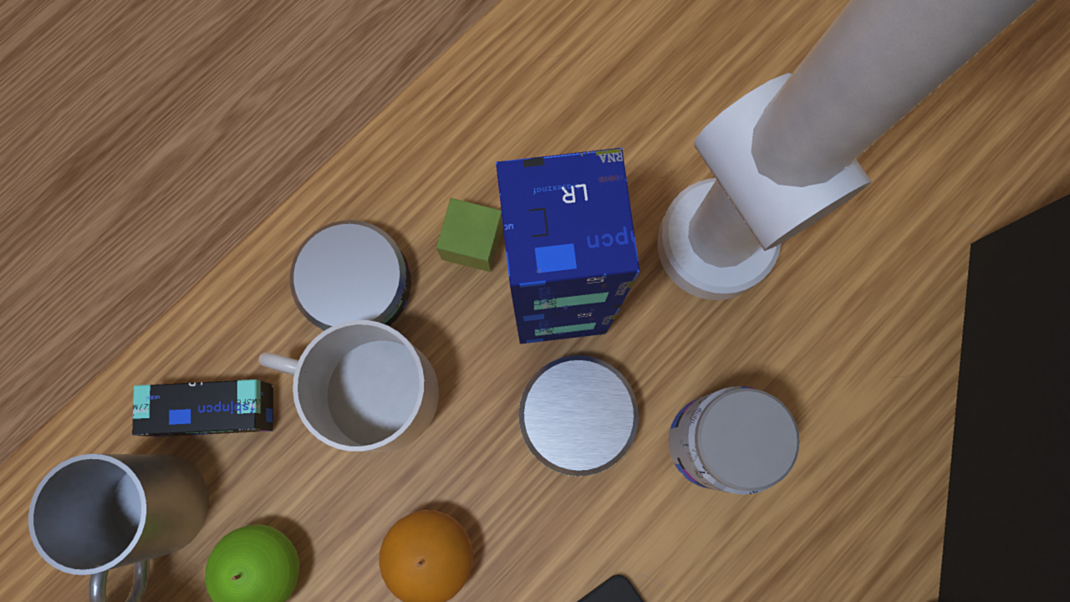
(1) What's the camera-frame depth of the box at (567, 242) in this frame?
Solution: 0.44 m
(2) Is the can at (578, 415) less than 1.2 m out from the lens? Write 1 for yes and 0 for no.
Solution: 1
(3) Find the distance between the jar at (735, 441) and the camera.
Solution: 0.53 m
